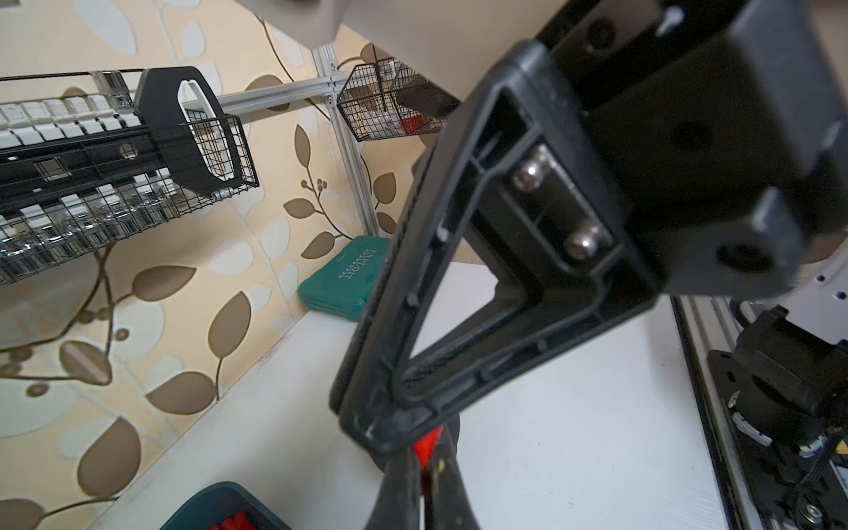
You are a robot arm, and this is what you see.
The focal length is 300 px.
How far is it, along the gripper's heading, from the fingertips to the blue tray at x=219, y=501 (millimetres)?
130

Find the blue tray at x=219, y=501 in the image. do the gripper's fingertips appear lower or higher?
higher

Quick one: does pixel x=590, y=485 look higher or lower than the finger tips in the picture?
lower

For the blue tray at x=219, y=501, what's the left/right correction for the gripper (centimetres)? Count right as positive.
-24.2

